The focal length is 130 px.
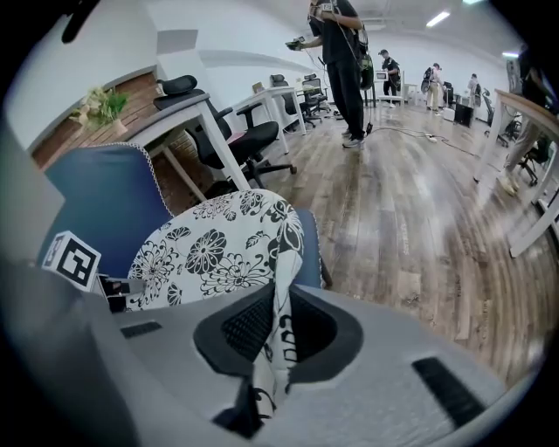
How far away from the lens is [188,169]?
3.465ft

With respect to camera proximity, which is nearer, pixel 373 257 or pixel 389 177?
pixel 373 257

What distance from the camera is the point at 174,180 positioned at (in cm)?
96.2

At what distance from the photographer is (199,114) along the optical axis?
0.427 meters

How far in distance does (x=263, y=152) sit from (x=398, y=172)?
66.32 inches

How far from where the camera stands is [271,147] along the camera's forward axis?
73.06 inches

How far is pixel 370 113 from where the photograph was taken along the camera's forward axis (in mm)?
2102

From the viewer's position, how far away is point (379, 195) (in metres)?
0.697

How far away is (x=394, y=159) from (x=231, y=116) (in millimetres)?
1776

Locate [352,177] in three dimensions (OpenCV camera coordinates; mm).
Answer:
(507, -315, 877)

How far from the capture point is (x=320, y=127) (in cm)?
195.1

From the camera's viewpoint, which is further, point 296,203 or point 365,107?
point 365,107

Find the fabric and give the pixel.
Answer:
[215,244]

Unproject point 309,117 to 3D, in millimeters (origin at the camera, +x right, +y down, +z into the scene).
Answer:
(543, -2105, 2265)

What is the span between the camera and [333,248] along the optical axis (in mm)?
586

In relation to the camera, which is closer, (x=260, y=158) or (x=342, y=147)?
(x=260, y=158)

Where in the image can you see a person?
(340, 61)

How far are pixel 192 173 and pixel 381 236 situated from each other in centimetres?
155.5

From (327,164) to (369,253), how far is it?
0.863m
